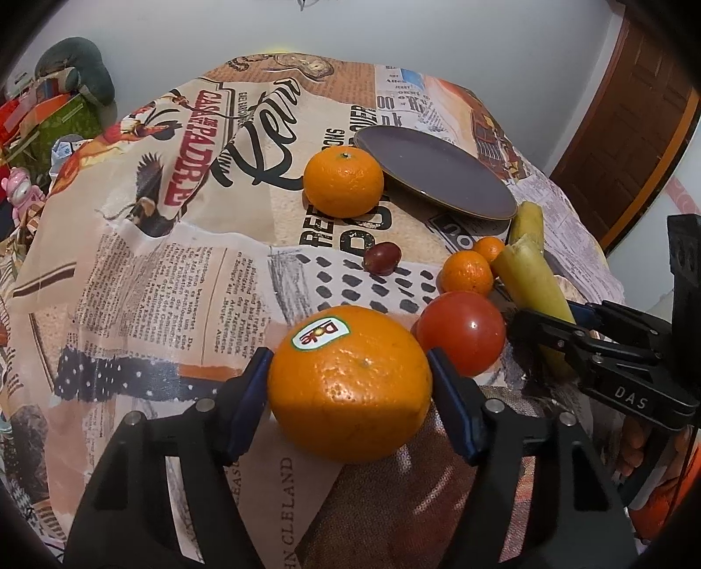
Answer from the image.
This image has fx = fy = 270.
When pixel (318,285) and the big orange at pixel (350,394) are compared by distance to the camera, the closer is the big orange at pixel (350,394).
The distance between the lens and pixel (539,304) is 14 centimeters.
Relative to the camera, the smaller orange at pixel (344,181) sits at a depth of 18 centimeters.
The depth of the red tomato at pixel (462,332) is 12 centimeters.
